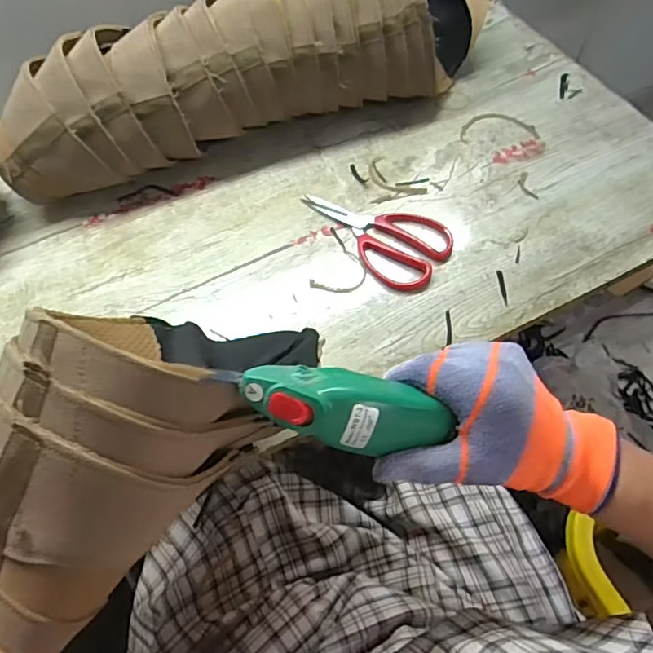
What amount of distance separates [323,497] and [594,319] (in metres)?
0.933

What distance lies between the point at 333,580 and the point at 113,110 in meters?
0.556

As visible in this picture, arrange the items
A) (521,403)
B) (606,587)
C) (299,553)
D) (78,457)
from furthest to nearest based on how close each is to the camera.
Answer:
(606,587) > (299,553) > (521,403) > (78,457)

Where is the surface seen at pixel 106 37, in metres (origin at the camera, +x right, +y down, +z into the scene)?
(-0.261, -0.343, 0.632)

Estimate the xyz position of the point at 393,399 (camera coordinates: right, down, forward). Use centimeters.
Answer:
(3.8, 4.3, 31.2)

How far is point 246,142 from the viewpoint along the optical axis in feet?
2.431

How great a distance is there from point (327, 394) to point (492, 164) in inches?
21.28

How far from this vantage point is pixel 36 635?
26.8 centimetres

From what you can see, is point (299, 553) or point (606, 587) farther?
point (606, 587)

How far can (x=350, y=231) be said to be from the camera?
0.656 m

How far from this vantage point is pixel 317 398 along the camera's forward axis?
0.286 metres

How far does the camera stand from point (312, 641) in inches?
17.59

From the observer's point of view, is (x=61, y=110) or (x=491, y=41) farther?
(x=491, y=41)

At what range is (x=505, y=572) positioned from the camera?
19.13 inches

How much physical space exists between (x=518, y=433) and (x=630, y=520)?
0.092 metres

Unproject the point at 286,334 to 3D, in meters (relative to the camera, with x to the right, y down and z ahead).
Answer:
(-0.037, 0.008, 0.494)

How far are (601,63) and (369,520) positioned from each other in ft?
4.127

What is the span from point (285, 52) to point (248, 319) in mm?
326

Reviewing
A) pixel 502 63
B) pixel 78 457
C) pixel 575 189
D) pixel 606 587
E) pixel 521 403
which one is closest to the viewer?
pixel 78 457

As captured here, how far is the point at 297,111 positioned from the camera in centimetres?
72.1

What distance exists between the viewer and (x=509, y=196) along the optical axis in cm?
68.2

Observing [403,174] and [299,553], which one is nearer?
[299,553]

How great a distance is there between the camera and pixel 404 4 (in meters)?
0.666
